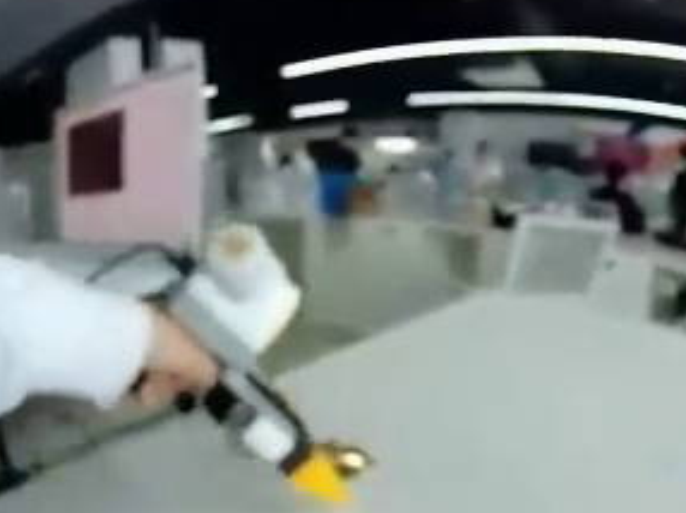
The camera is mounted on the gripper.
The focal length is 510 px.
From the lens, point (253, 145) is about 13.7 ft away.
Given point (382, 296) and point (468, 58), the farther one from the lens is point (468, 58).
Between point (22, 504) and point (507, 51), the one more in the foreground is point (22, 504).
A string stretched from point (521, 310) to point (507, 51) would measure 11.1 ft.
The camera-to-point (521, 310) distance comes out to 3.1 ft.
